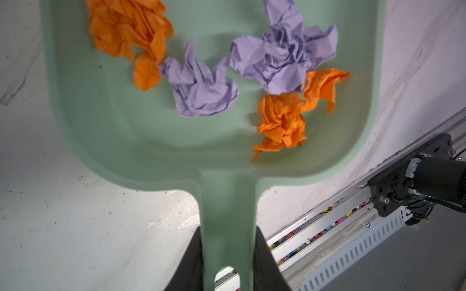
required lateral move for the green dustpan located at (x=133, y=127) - Left.
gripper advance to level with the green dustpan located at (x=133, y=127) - 3 cm.
